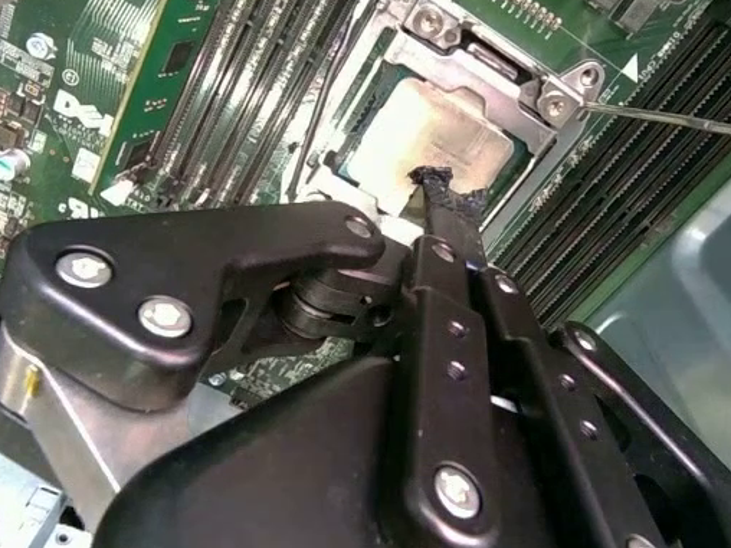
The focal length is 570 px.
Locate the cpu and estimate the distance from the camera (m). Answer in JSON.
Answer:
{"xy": [418, 128], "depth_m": 0.176}

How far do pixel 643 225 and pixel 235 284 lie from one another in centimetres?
15.9

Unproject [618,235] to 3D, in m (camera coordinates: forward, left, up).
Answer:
(0.197, -0.089, 0.014)

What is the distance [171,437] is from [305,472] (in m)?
0.018

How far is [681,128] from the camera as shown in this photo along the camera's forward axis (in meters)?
0.174

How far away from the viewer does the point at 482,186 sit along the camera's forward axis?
7.29 inches

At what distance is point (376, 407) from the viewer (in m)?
0.080

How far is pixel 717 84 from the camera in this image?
0.545ft

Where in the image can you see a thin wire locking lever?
(684, 118)

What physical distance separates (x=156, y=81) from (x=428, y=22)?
0.078m

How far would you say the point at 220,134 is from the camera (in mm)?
186

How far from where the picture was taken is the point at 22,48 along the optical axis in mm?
179

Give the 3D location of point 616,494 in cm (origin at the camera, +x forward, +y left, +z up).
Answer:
(7.2, -3.2, -2.8)

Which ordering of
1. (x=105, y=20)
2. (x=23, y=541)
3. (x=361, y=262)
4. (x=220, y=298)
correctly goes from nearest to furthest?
(x=220, y=298)
(x=361, y=262)
(x=105, y=20)
(x=23, y=541)

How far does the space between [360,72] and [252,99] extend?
0.116 ft

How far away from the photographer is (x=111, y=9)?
0.560 ft

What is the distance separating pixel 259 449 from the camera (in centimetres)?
6.6

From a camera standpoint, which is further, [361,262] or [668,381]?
[668,381]
